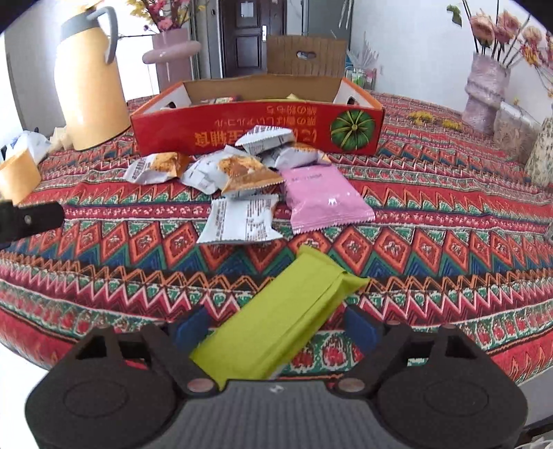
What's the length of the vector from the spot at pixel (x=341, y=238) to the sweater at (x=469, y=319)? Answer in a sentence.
I can't see the sweater here.

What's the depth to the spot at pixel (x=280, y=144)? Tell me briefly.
Close to 25.2 centimetres.

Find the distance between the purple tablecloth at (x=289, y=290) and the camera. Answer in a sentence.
This image doesn't seem to have a purple tablecloth in it.

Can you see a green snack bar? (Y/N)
Y

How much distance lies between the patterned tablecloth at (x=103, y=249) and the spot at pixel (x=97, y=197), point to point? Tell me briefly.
Looks like 10.7 centimetres.

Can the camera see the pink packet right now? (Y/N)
Y

